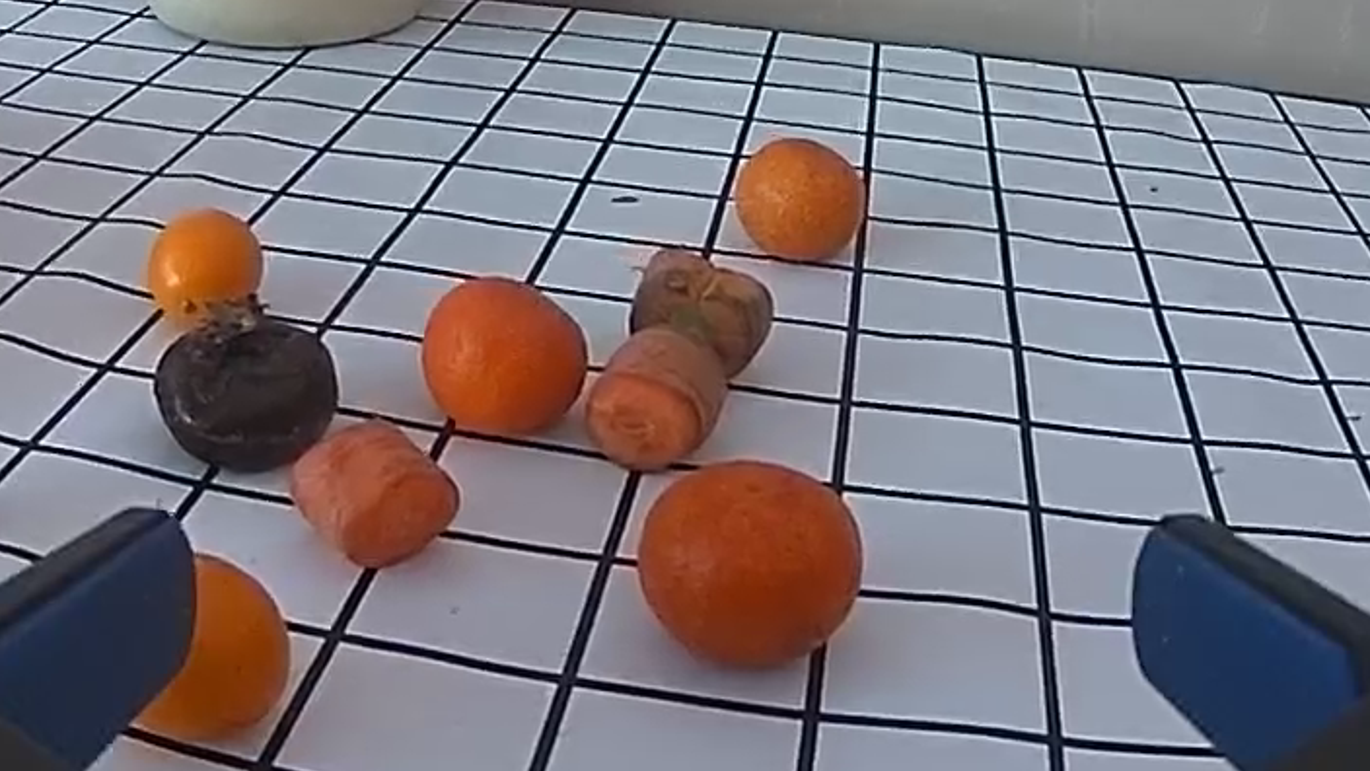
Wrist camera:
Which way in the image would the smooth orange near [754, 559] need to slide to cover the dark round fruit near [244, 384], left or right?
Left.
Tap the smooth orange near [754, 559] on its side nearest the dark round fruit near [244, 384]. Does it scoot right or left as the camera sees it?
Right.
